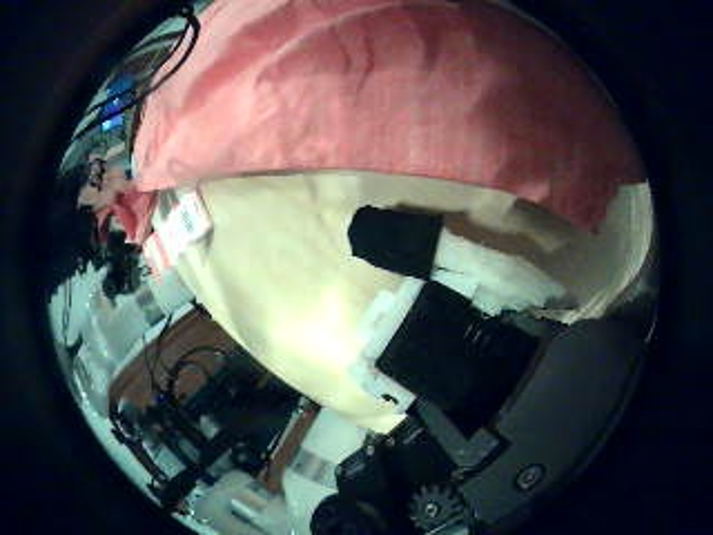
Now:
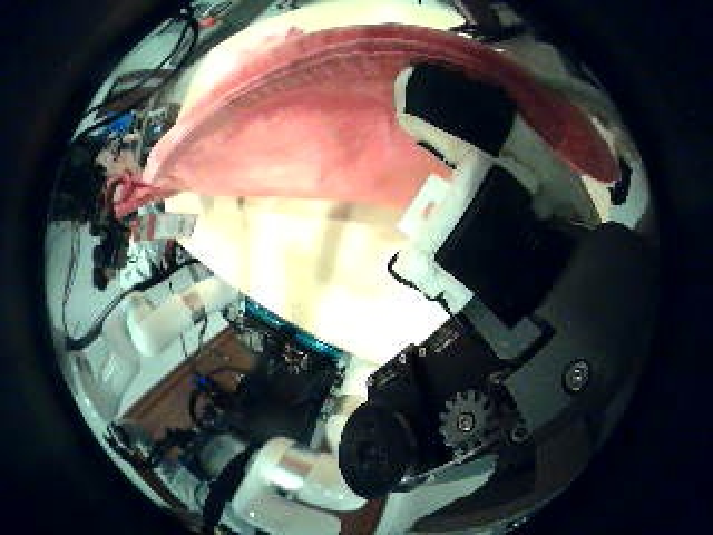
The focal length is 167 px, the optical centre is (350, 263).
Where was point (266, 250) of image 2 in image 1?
[197, 262]
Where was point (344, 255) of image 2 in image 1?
[302, 324]
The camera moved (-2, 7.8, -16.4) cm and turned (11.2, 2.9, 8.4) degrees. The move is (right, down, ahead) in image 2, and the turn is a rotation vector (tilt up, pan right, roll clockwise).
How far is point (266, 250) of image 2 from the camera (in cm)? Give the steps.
Match in image 1: (197, 262)
Lens distortion: too large to triangulate
Estimated depth ≈ 30.1 cm
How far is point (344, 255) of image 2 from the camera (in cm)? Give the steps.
Match in image 1: (302, 324)
Lens distortion: small
With the camera's turn undone = (302, 324) rotated by (-11.2, -2.9, -8.4) degrees = (300, 374)
Shift in y = 374 - 255 = 119 px
Pixels from centre = 374 - 263 = 111 px
Depth = (focal length · move down - pixels from centre · move ahead) / shift = (167 · 7.8 - 111 · (-16.4)) / 119 = (1302.6 - (-1820.4)) / 119 = 3123 / 119 = 26.2 cm
